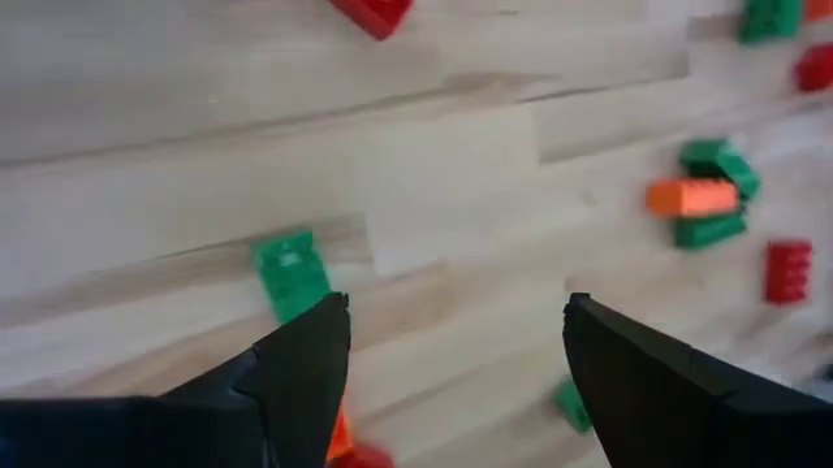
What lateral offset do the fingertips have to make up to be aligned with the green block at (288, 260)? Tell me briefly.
Just about 0.079 meters left.

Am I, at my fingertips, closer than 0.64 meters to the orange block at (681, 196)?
Yes

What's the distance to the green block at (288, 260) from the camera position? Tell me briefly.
Maybe 0.218 meters.

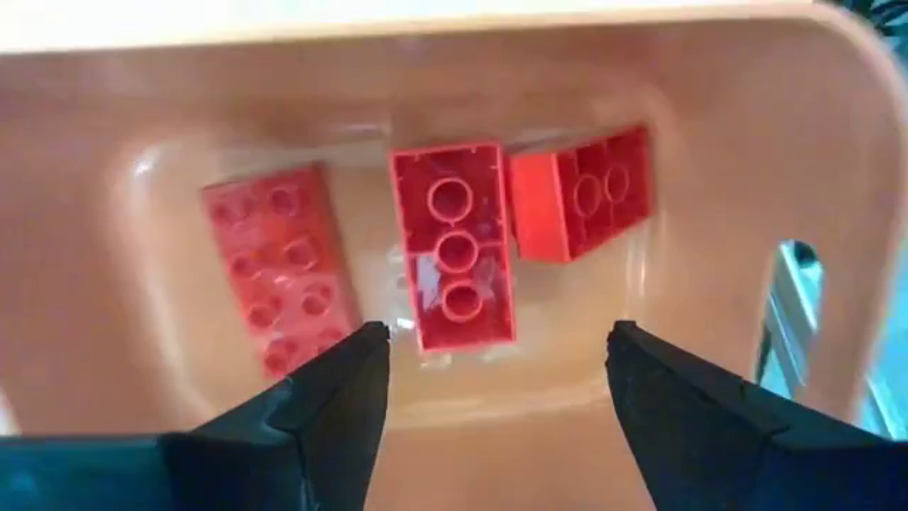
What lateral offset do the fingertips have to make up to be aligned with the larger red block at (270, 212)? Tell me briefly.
Just about 0.069 meters left.

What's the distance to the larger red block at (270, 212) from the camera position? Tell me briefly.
Maybe 0.143 meters.

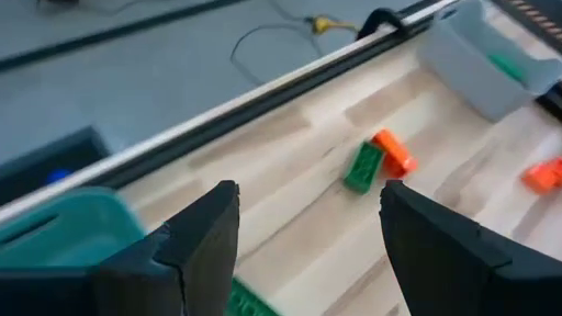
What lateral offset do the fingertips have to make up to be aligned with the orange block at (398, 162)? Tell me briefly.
Just about 0.141 meters right.

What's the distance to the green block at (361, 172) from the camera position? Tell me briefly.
Maybe 0.439 meters.

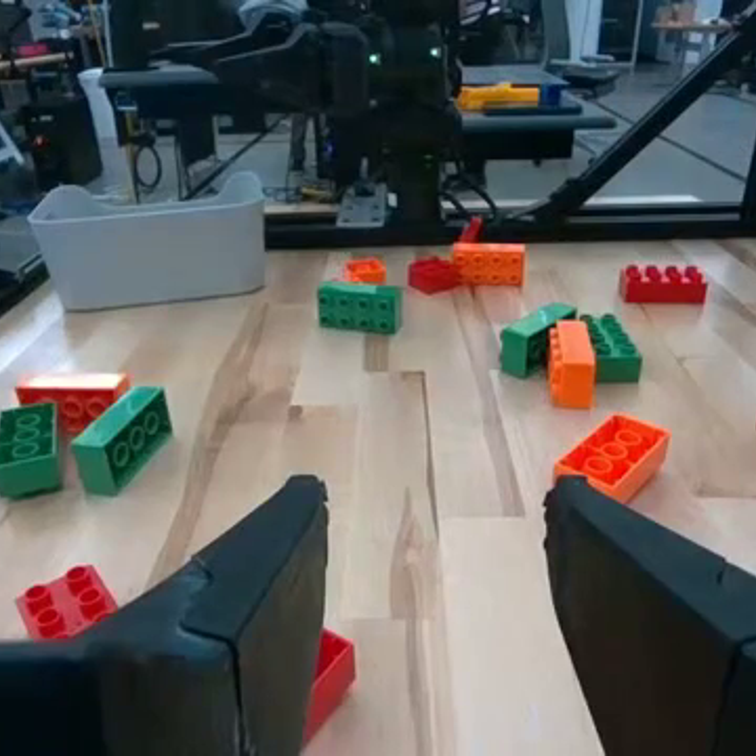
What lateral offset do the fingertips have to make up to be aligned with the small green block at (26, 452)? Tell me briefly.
Just about 0.197 meters left.

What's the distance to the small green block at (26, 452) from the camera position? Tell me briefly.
Maybe 0.360 meters.

